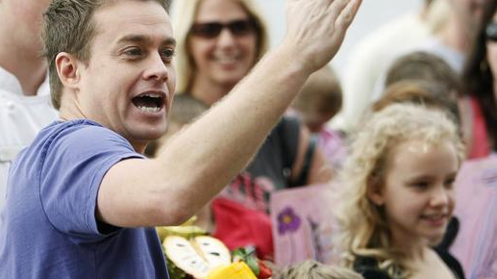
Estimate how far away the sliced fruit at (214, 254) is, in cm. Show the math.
Edges: (202, 235), (223, 265)
True size ≈ 10.3 cm
Size in the image = √((223 - 202)² + (265 - 235)²) = 37 px
Focal length ≈ 2060 px
Depth = focal length · true size / size in the image = 2060 · 10.3 / 37 = 573.5 cm
